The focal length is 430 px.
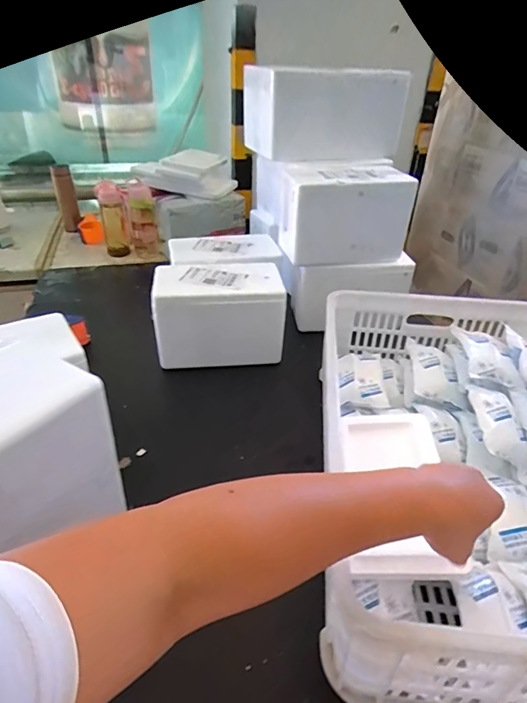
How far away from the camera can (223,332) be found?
839mm

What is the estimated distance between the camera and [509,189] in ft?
4.223

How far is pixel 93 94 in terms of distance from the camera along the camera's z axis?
2053 mm

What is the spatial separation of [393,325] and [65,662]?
76.1cm

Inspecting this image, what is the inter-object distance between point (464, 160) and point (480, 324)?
36.98 inches

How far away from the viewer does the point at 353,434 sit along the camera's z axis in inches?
25.34

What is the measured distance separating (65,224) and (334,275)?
1064 millimetres

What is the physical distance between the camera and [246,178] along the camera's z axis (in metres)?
1.430

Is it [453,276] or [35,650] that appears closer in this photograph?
[35,650]

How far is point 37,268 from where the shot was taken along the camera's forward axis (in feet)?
4.071

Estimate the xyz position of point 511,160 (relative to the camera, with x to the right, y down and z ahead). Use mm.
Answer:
(736, -566, 1264)

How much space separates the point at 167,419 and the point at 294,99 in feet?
2.383

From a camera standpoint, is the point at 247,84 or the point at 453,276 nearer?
the point at 247,84

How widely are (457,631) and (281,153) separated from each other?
36.45 inches

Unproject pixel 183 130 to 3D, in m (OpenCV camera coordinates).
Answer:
(-0.368, -1.018, 1.968)

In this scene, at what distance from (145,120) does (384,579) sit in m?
2.544

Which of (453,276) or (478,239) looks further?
(453,276)

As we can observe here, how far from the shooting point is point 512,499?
1.896 ft

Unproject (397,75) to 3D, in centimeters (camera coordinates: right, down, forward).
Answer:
(29.3, -60.2, 93.3)

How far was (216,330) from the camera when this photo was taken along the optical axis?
832 millimetres

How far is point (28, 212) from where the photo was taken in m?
1.862

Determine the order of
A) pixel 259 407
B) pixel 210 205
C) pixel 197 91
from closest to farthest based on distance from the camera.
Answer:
pixel 259 407, pixel 210 205, pixel 197 91

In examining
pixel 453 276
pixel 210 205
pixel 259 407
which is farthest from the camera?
pixel 453 276
